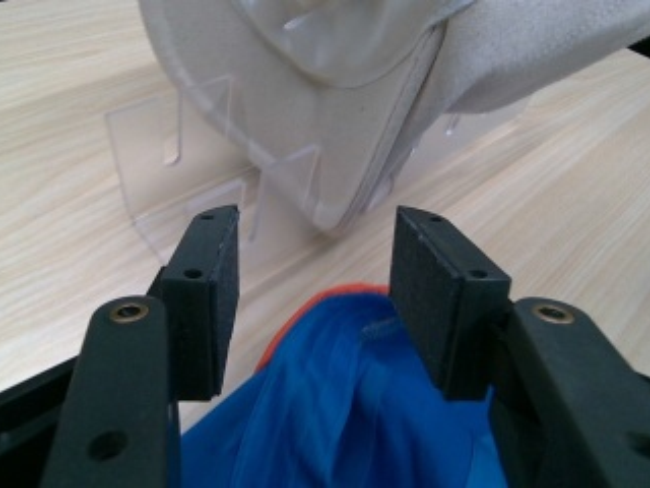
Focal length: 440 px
Query: Tell me how far into the scene the point at (425, 314) sits, measured from the camera.
Result: ~9.1 centimetres
Query: Depth reading at the point at (212, 47)?
Result: ~20.5 centimetres
Query: Checking: how far is the point at (409, 51) from my camera right now?
Result: ~13.9 centimetres
Query: What's the depth to the point at (242, 255)?
Result: ~20.2 centimetres
Query: In this picture, how far from the camera is the point at (435, 299)?
Result: ~8.5 centimetres
